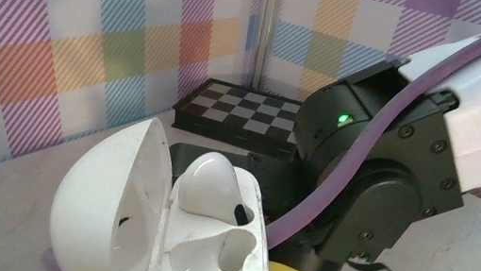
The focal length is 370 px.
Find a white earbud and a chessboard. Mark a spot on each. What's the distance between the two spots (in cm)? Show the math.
White earbud: at (209, 190), depth ≈ 7.8 cm
Chessboard: at (253, 121), depth ≈ 67.7 cm
Offset in the image plane ≈ 9.4 cm
Depth offset = 67.7 - 7.8 = 59.9 cm
Distance = sqrt(offset in the image plane^2 + depth offset^2) = sqrt(9.4^2 + 59.9^2) = 60.6 cm
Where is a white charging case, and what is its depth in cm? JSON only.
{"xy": [125, 242], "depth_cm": 6.3}
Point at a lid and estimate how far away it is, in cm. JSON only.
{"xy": [108, 213], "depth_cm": 5.9}
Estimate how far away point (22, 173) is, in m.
0.542
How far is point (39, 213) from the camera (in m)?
0.477
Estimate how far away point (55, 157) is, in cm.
58.7
